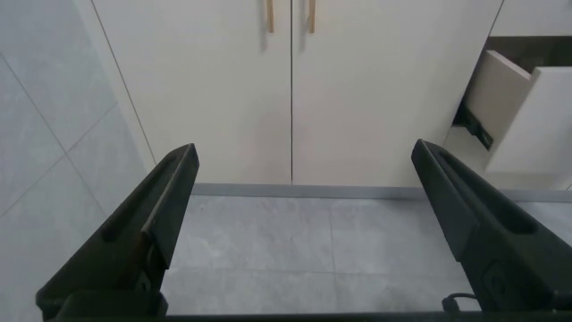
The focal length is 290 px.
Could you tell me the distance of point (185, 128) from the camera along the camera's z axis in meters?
0.795

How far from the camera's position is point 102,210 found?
0.696m

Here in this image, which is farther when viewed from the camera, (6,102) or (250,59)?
(250,59)

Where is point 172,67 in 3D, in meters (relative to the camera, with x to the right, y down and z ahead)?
(-0.265, -0.231, 0.681)

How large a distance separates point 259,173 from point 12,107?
1.905 ft

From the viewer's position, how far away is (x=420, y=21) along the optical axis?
584 mm

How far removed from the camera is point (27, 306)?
503 millimetres

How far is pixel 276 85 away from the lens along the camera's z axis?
69.9cm

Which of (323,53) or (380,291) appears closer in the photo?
(323,53)

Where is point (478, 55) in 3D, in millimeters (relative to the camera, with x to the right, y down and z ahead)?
(425, -241, 621)

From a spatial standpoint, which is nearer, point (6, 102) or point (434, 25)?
point (6, 102)

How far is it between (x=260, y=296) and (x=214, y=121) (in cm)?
47.9

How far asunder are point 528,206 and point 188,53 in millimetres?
1151

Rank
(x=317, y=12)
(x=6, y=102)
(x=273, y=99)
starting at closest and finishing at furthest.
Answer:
(x=6, y=102)
(x=317, y=12)
(x=273, y=99)

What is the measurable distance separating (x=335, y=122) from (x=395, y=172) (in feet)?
0.854

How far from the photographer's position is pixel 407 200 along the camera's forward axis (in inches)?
39.44

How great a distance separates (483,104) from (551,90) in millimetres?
146

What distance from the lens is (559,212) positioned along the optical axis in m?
0.940

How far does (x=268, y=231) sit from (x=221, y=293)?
0.241 metres

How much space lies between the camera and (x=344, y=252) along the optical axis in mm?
849

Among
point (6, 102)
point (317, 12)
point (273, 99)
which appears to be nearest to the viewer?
point (6, 102)

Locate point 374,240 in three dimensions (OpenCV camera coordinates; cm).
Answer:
(27.3, 23.0, 87.8)

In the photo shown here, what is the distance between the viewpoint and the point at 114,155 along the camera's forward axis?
0.743 meters
